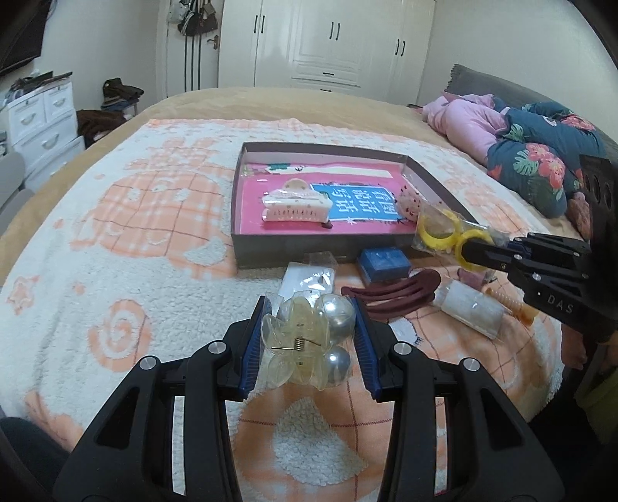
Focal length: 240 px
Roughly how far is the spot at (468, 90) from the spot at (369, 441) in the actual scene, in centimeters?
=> 225.7
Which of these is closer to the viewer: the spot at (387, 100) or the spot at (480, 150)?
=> spot at (480, 150)
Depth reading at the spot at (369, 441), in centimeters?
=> 10.8
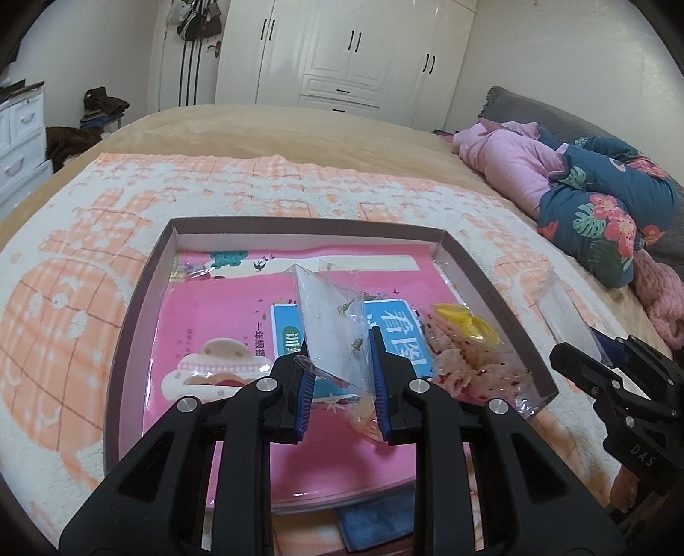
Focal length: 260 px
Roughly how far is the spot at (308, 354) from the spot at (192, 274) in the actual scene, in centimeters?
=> 16.8
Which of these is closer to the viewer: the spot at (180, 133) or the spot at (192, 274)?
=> spot at (192, 274)
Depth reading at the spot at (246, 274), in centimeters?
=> 22.2
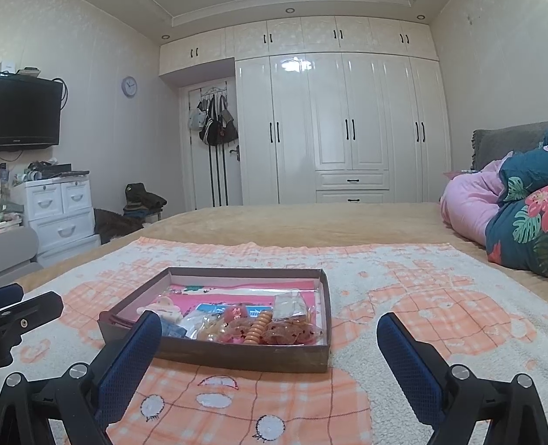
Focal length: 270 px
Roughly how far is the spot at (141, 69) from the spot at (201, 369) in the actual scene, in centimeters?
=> 319.1
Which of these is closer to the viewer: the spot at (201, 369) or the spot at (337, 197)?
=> spot at (201, 369)
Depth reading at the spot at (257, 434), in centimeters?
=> 16.7
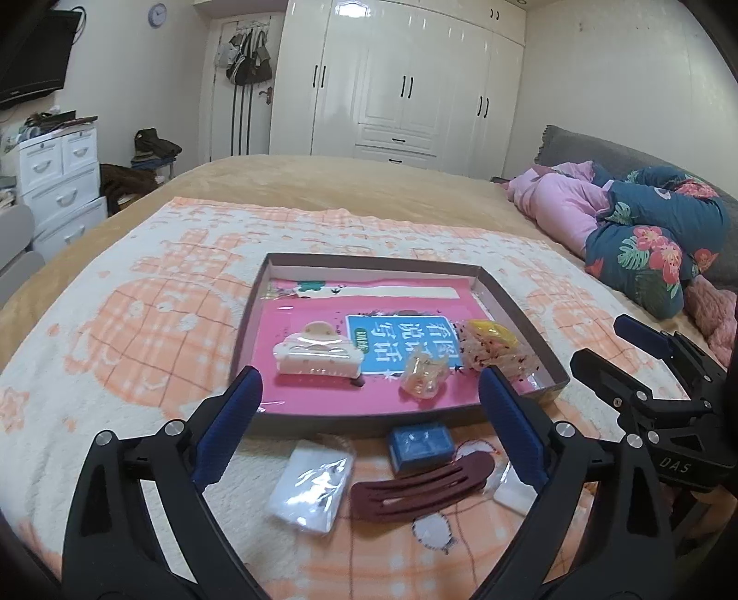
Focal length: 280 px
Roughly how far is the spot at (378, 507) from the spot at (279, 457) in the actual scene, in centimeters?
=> 7.7
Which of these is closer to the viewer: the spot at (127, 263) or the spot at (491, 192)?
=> spot at (127, 263)
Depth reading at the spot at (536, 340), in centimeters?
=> 27.5
